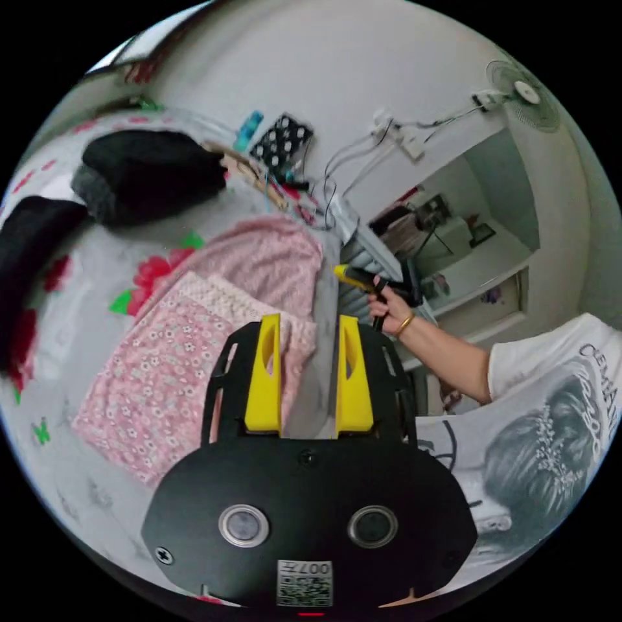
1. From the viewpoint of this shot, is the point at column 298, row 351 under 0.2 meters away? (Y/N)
N
